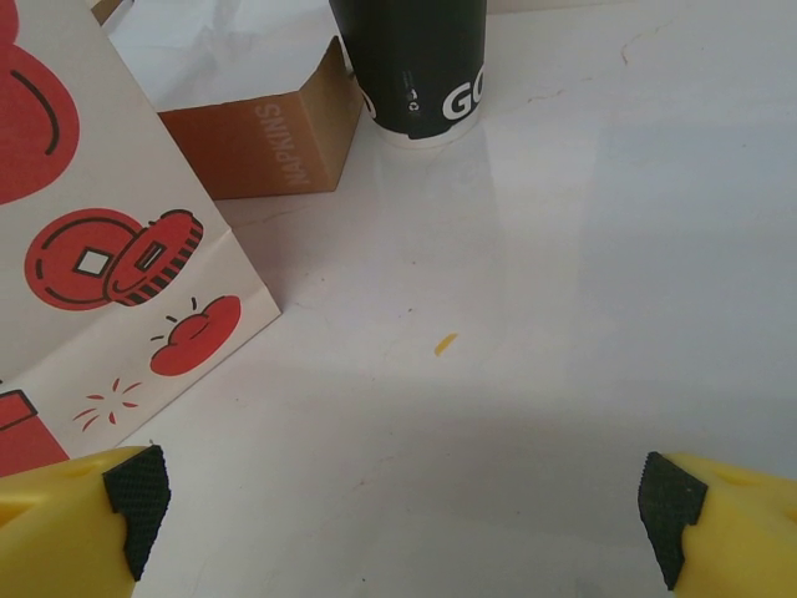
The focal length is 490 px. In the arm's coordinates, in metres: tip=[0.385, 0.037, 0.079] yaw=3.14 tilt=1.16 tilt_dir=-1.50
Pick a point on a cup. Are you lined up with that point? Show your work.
Cup: at (416, 50)
Spot straight below the gripper: (440, 554)
Gap right in the picture ≈ 0.005 m (measured parallel to the ground, though from here the point appears left of the landing spot)
Gap up in the picture ≈ 0.204 m
Picture right, in the arm's axes = (cos(yaw), sin(yaw)) = (cos(3.14), sin(3.14)) = (-1.000, 0.002)
Picture up, in the arm's axes = (-sin(yaw), cos(yaw)) = (-0.002, -1.000)
Move = gap right × picture right + gap up × picture up = 0.005 × (-1.000, 0.002) + 0.204 × (-0.002, -1.000) = (-0.005, -0.204) m
Goal = tip + move = (0.385, 0.037) + (-0.005, -0.204) = (0.380, -0.167) m
Distance to move = √((-0.005)² + (-0.204)²) = 0.204 m
Lined up (within 0.02 m)? 0.204 ≥ 0.02, so no
